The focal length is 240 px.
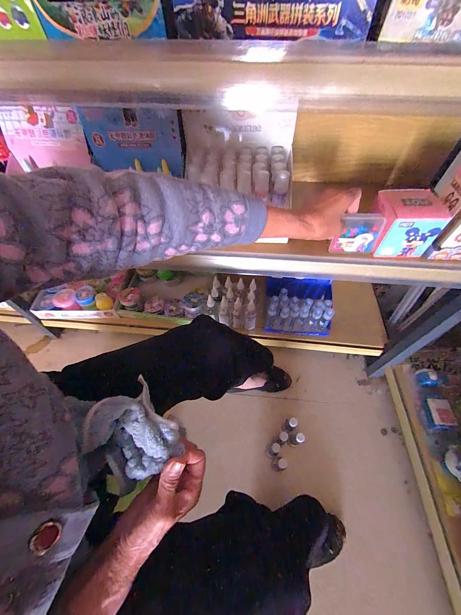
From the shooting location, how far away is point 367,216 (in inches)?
17.32

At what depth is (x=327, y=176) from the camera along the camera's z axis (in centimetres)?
63.0

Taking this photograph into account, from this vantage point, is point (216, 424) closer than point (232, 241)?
No

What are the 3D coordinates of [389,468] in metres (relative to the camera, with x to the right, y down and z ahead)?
(0.450, 0.455, 0.680)

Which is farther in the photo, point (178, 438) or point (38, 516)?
point (178, 438)

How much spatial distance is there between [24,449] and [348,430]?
0.818 metres

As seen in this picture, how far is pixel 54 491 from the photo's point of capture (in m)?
0.208

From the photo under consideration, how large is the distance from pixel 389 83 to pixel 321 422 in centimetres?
80.8

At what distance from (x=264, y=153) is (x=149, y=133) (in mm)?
227

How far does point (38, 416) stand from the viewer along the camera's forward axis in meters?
0.199

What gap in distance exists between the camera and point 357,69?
264 mm

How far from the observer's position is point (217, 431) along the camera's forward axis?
821mm

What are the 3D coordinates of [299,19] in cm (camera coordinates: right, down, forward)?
(8.1, -34.1, 28.4)

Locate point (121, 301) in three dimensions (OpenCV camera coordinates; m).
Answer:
(-0.351, -0.019, 0.773)

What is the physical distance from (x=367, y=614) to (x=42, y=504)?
0.777 metres

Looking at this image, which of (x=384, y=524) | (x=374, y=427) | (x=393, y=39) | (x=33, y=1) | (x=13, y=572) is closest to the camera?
(x=13, y=572)

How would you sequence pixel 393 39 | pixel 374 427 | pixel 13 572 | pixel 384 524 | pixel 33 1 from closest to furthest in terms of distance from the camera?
pixel 13 572
pixel 393 39
pixel 33 1
pixel 384 524
pixel 374 427

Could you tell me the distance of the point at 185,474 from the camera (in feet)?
0.994

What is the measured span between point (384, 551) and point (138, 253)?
2.909 feet

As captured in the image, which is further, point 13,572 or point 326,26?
point 326,26

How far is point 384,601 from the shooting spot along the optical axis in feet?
1.764

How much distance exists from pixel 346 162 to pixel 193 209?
528mm

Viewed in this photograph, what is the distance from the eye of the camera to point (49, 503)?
0.204 metres
